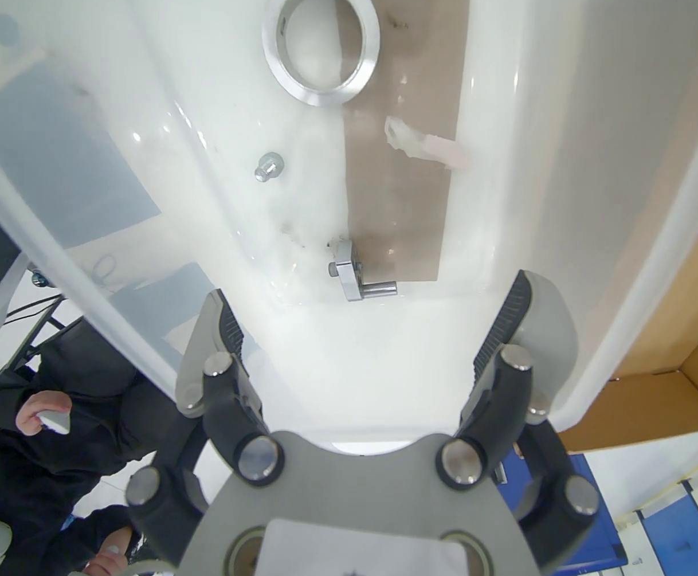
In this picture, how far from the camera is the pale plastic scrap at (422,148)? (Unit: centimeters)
14.4 centimeters
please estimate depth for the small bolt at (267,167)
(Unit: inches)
5.7 inches
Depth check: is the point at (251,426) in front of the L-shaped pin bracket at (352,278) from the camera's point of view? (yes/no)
yes
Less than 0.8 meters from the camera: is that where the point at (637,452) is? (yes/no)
no
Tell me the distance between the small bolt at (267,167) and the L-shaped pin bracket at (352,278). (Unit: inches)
3.2 inches
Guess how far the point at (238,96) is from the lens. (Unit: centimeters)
13.2 centimeters
